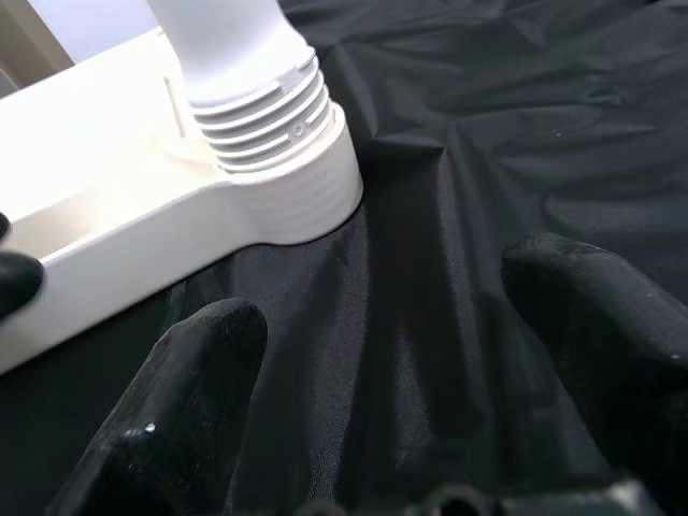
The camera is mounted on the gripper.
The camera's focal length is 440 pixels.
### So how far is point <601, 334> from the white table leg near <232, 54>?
5.6 inches

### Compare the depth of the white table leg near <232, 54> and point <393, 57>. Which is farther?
point <393, 57>

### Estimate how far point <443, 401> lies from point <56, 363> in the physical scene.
6.9 inches

